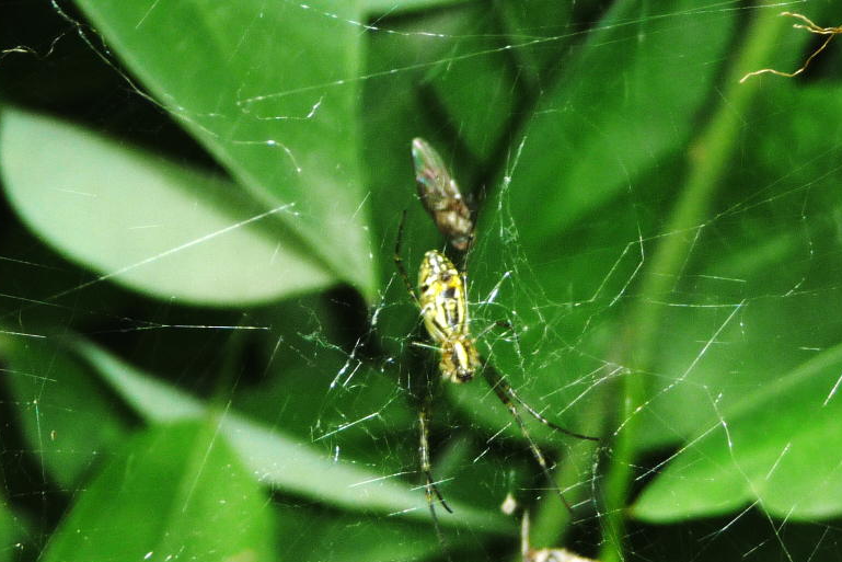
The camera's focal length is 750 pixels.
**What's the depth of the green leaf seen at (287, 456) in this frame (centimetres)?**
7.7 centimetres

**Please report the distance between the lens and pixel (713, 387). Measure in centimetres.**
7.7 centimetres

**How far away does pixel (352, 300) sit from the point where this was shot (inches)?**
3.0 inches

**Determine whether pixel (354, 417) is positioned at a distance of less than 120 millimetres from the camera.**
yes

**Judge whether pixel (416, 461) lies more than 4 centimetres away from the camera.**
yes

